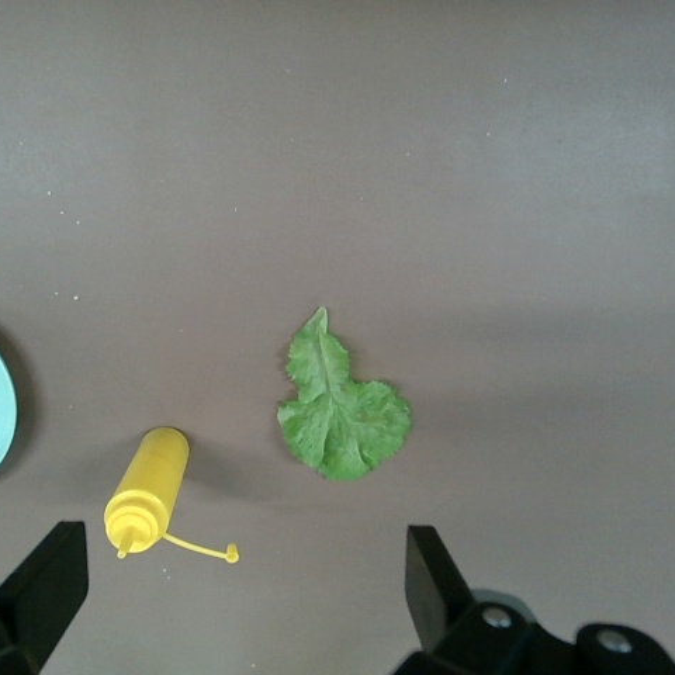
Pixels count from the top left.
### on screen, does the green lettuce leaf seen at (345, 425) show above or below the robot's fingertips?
above

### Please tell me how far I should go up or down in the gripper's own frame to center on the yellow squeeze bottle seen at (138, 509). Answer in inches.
down 3.2 inches

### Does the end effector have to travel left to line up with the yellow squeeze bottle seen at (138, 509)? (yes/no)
yes

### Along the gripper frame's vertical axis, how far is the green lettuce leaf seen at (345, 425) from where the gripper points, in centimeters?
down 6.5 centimeters

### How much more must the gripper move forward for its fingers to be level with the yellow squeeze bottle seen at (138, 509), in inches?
8.1 inches

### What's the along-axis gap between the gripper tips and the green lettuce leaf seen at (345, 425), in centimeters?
35.6 centimeters

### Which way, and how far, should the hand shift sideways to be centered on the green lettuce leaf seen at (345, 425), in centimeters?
right 7.0 centimeters

